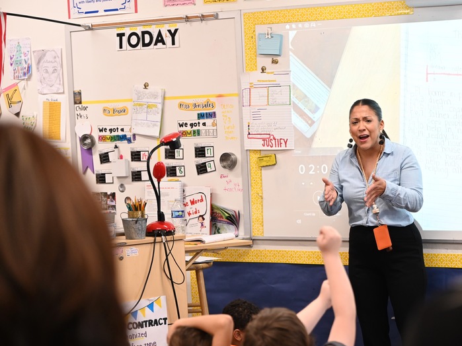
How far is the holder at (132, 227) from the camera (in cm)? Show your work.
Edge pixels: (122, 225), (146, 225)
Real size ≈ 11.6 cm
Apparent size = 146 - 122 = 24 px
Focal length ≈ 1310 px
Depth = focal length * real size / apparent size = 1310 * 11.6 / 24 = 633.2 cm
